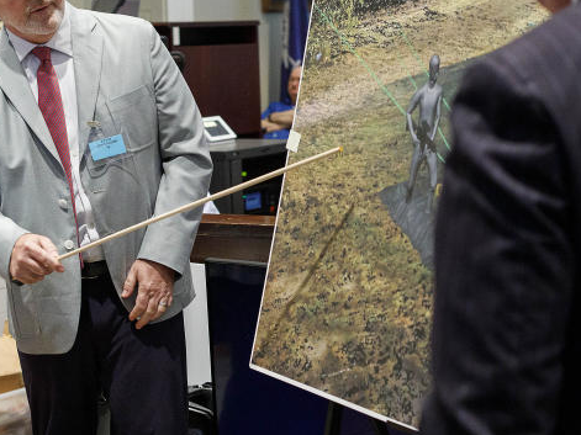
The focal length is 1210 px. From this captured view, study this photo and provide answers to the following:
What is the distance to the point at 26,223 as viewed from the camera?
246 cm

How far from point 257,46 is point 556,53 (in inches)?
266

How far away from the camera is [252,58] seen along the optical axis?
24.9 ft

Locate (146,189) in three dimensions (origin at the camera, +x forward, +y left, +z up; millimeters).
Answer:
(2515, 298, 59)

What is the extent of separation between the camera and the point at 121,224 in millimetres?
2476

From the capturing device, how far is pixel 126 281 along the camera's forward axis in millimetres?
2434

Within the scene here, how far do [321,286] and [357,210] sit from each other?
5.2 inches

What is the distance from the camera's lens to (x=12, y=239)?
2.35m

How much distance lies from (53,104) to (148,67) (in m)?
0.21

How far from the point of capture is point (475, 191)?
91cm

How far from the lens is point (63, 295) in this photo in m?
2.43

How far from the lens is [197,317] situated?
128 inches

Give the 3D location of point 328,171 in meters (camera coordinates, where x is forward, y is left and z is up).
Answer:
(1.92, -0.06, 0.07)

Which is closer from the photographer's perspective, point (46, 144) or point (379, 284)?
point (379, 284)

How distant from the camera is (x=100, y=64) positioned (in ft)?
8.21

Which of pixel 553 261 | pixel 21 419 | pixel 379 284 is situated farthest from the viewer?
pixel 21 419

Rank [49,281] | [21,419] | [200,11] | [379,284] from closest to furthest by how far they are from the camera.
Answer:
[379,284], [49,281], [21,419], [200,11]

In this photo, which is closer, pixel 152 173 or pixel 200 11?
pixel 152 173

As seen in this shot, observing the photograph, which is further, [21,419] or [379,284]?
[21,419]

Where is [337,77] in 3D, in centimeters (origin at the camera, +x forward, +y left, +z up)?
(195, -8, 23)

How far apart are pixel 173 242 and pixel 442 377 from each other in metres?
1.55

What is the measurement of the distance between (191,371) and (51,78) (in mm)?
1022

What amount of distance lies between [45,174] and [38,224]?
0.34ft
